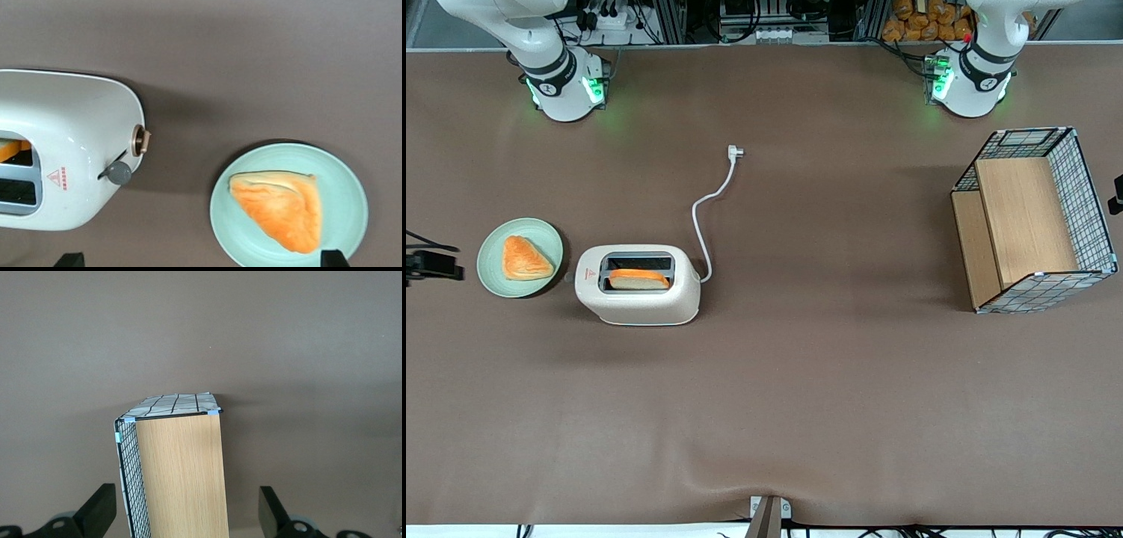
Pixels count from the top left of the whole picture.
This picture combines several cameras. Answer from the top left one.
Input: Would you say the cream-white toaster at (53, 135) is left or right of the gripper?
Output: left
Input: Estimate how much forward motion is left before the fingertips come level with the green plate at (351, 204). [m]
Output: 0.349 meters
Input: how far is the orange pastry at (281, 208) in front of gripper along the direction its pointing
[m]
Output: 0.320 meters
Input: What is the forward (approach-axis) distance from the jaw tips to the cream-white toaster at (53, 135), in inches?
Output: 8.2 inches
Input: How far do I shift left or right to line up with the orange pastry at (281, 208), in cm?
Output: 6.9 centimeters to the right
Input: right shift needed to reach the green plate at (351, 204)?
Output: yes
